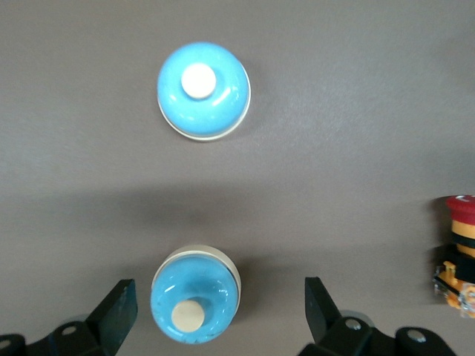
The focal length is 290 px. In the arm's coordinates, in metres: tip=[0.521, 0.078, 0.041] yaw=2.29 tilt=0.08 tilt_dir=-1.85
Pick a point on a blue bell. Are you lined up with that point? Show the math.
Blue bell: pixel (195, 294)
Spot straight below the gripper: (224, 264)
Gap right in the image ≈ -0.018 m
Gap up in the image ≈ -0.014 m
Image right, in the arm's axes = (cos(yaw), sin(yaw)) = (cos(2.29), sin(2.29)) = (-0.659, 0.752)
Image up, in the arm's axes = (-sin(yaw), cos(yaw)) = (-0.752, -0.659)
Move = gap right × image right + gap up × image up = -0.018 × (-0.659, 0.752) + (-0.014) × (-0.752, -0.659) = (0.022, -0.004) m
Target = tip + move = (0.521, 0.078) + (0.022, -0.004) = (0.543, 0.074) m
Length of the move = √(0.022² + (-0.004)²) = 0.022 m
Lined up (within 0.02 m)? 0.022 ≥ 0.02, so no
